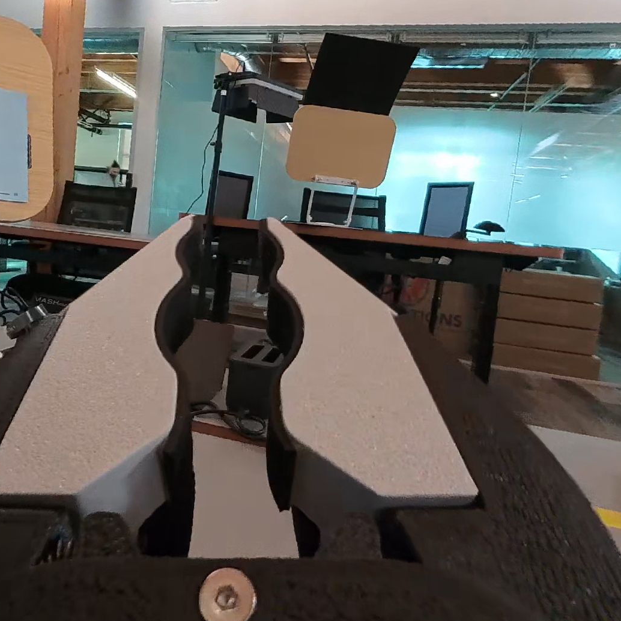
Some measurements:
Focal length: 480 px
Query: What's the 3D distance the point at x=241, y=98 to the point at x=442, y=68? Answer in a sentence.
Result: It's about 8.9 ft.
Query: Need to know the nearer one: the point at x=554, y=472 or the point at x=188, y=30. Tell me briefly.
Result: Looks like the point at x=554, y=472.
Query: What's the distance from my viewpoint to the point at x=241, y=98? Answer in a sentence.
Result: I'd say 5.0 ft.
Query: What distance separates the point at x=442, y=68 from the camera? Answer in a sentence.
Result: Its depth is about 12.1 ft.
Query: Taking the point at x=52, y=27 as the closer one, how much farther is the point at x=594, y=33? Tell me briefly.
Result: Around 3.4 ft, I think.
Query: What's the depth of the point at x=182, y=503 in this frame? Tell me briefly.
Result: 0.9 ft from the camera.
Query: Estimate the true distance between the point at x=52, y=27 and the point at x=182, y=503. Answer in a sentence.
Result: They're about 10.3 ft apart.
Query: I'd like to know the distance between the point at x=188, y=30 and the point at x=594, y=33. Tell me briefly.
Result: Just about 9.6 ft.
